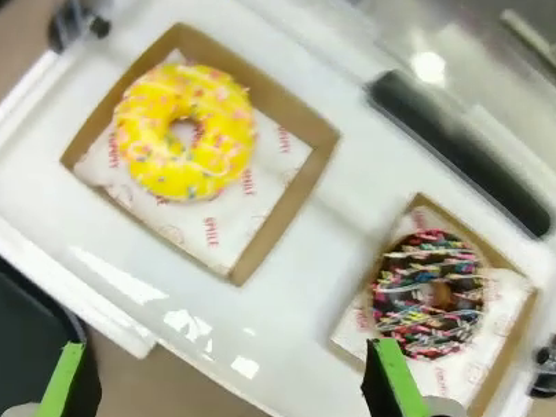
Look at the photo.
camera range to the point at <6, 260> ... 32.0 centimeters
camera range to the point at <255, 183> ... 33.3 centimeters
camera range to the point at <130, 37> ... 34.9 centimeters
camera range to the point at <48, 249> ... 31.4 centimeters
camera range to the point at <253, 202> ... 33.1 centimeters
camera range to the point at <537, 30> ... 154.6 centimeters
